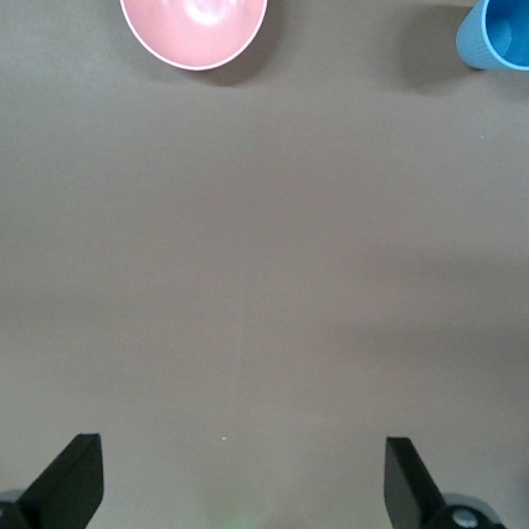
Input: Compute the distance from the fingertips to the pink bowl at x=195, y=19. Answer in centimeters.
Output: 44.4 cm
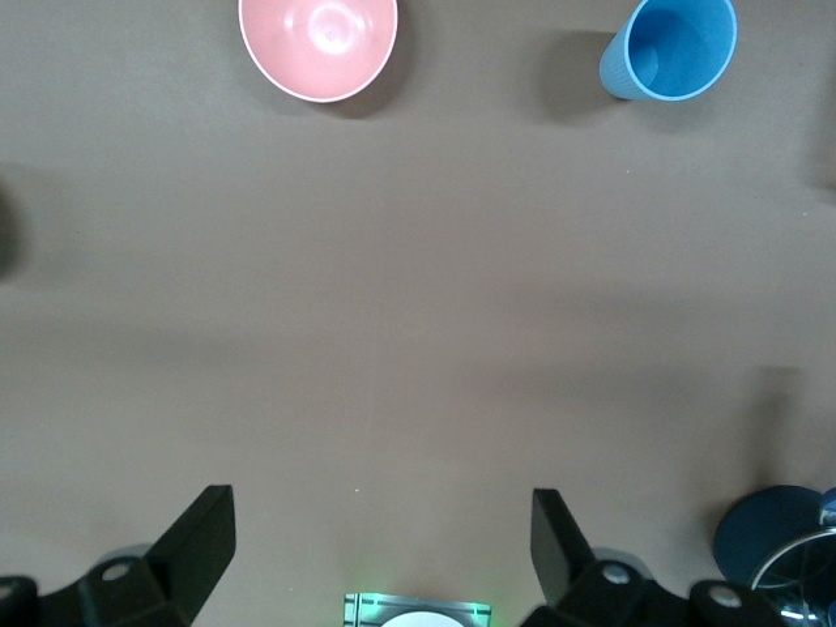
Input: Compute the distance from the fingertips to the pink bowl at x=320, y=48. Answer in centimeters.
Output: 44.1 cm
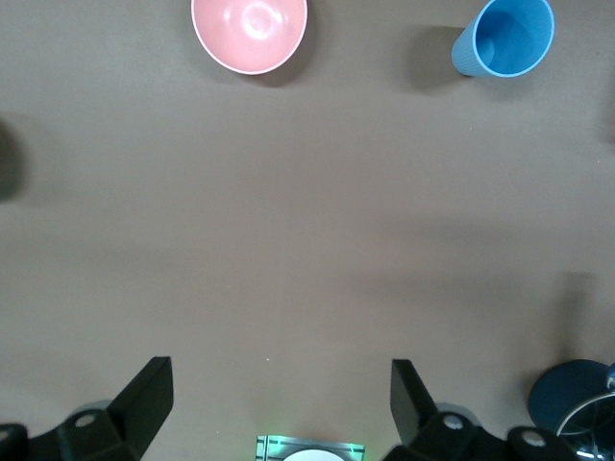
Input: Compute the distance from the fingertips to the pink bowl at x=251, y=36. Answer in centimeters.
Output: 44.3 cm
